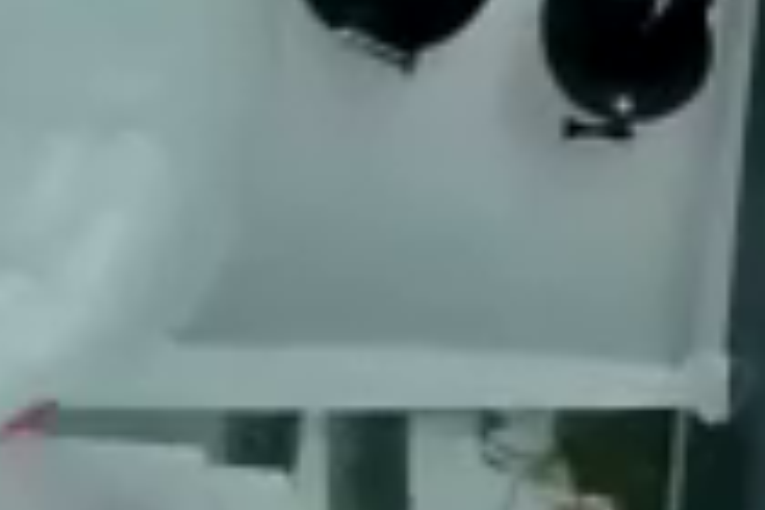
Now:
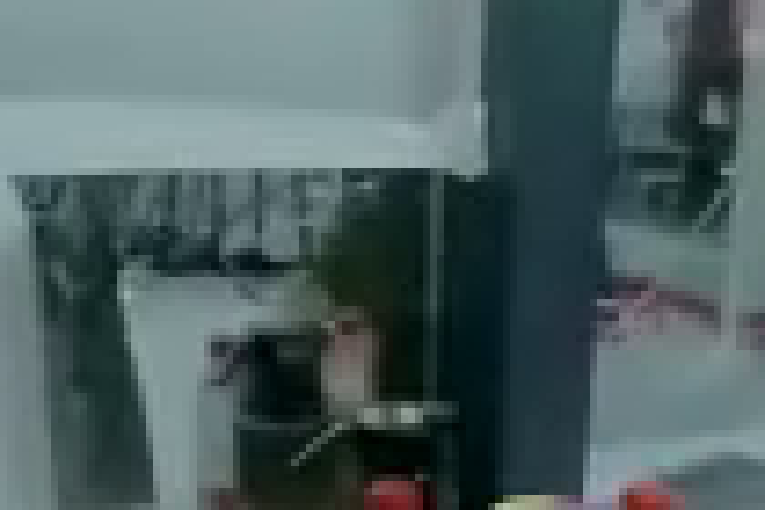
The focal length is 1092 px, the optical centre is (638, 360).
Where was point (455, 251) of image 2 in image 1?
[695, 487]
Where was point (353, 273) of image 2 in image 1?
[602, 493]
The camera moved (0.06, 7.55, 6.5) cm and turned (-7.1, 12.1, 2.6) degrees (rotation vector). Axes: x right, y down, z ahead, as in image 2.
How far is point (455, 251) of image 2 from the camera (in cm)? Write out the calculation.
In image 1: (695, 487)
Lens distortion: small
With the camera's turn undone = (695, 487) rotated by (7.1, -12.1, -2.6) degrees = (466, 354)
Shift in y = 354 - 251 = 103 px
Pixels from centre = 354 - 360 = -6 px
Depth = (focal length * move down - pixels from centre * move ahead) / shift = (1092 * 7.55 - (-6) * 6.5) / 103 = (8244.6 - (-39)) / 103 = 8283.6 / 103 = 80.4 cm
